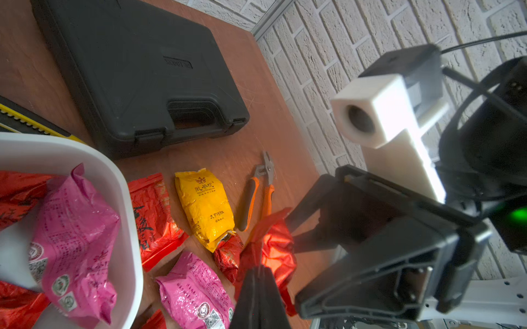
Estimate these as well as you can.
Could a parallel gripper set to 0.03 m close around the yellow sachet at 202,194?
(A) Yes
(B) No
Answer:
(B)
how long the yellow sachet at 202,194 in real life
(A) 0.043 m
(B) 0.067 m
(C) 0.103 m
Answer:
(C)
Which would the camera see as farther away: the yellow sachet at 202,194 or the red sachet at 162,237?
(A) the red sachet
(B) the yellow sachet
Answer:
(B)
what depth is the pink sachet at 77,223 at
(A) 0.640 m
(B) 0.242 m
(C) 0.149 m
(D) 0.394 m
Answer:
(C)
